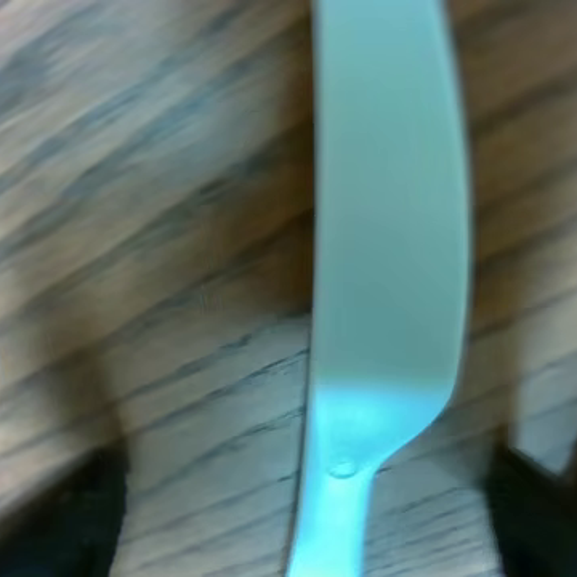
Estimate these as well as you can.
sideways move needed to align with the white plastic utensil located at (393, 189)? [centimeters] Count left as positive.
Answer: -1.2
